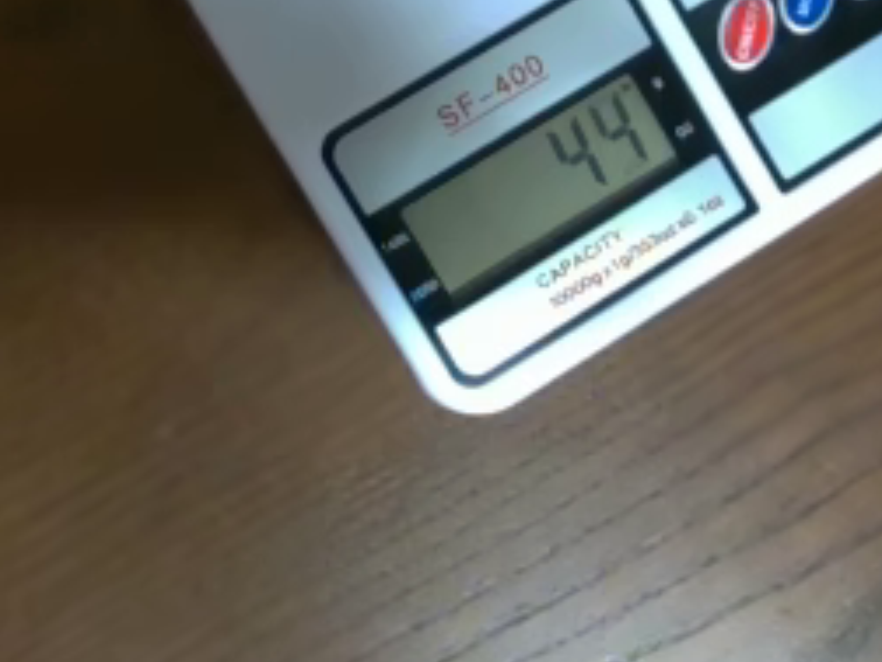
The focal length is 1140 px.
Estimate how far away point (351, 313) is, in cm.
22.9
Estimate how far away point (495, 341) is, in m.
0.214
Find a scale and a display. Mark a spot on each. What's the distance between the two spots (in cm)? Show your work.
Scale: at (603, 8), depth ≈ 21.7 cm
Display: at (572, 166), depth ≈ 21.6 cm
Gap in the image plane ≈ 3.1 cm
Depth gap = 21.7 - 21.6 = 0.1 cm
Straight-line distance = √(gap in the image plane² + depth gap²) = √(3.1² + 0.1²) = 3.1 cm
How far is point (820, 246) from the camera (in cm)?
23.6
